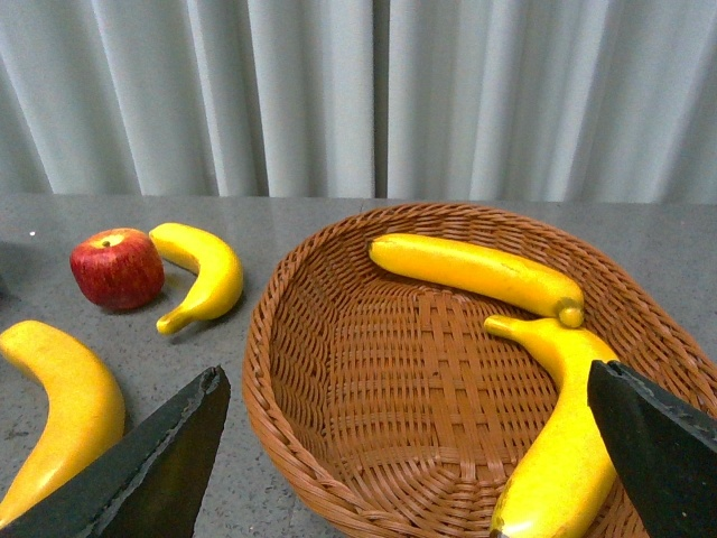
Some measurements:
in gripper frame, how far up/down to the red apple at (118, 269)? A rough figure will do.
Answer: In the gripper's own frame, the vertical correction needed to align with the red apple at (118, 269) is 11 centimeters down.
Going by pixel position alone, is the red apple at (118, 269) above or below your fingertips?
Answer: In the photo, the red apple at (118, 269) is above the fingertips.
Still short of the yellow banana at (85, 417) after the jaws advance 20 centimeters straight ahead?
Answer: No.
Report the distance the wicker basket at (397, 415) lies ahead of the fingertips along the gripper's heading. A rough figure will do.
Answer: Around 12 centimeters to go.
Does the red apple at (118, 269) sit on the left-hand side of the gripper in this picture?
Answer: Yes.
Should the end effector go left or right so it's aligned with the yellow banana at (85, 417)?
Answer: Left for the yellow banana at (85, 417).
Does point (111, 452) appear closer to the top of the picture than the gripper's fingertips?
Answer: No.
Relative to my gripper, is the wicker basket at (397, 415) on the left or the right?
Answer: Looks like right.
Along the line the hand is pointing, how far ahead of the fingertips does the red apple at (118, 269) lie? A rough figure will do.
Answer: Approximately 24 centimeters.
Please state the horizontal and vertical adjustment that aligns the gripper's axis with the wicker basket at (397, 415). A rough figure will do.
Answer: You'd move 1 centimeter to the right and 14 centimeters down.
